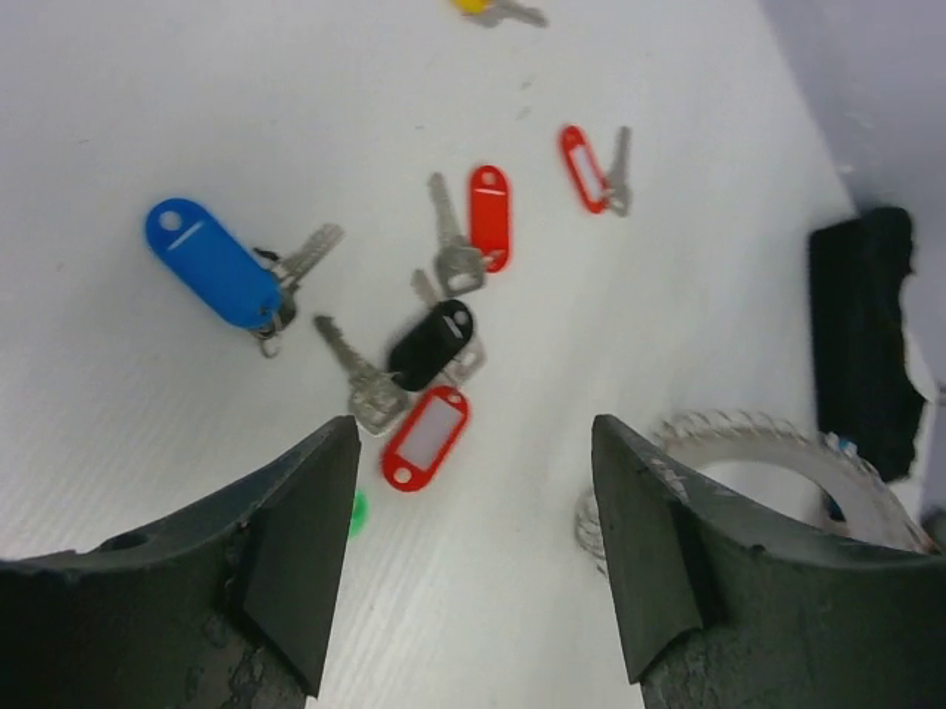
Suppose a hand passes sideways just in front of the lens, blocking the blue key at [215, 265] later than the black key at [432, 344]. From which side, right or left, did it enter?
Right
Compared with the blue key at [215, 265], which side edge of the frame is the black key at [432, 344] farther from, left or right?
Left
